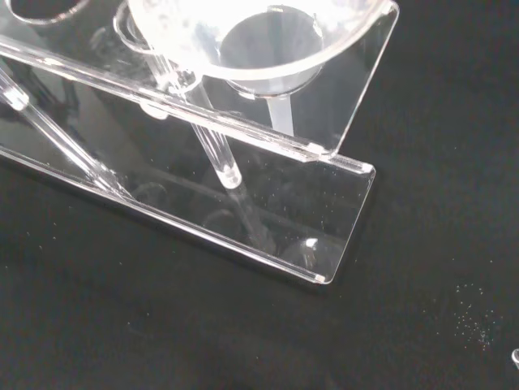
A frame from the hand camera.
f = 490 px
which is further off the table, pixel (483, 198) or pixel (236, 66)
pixel (236, 66)
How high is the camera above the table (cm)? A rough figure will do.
~35 centimeters
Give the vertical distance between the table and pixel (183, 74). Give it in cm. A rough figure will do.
~18 centimeters
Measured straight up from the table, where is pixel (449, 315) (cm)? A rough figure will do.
~0 centimeters
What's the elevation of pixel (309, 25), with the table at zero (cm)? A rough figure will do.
~18 centimeters
